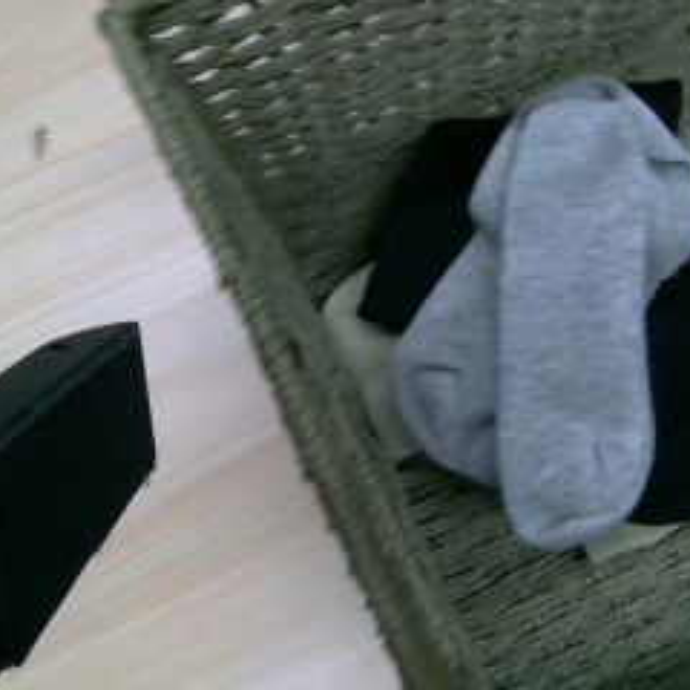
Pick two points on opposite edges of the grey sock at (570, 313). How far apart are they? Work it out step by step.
Actual span: about 12.8 cm
Endpoints: (489, 482), (660, 127)
Apparent span = sqrt((660 - 489)^2 + (482 - 127)^2) = 394 px
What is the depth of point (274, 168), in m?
0.221
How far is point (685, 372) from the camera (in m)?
0.205
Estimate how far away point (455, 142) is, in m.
0.220
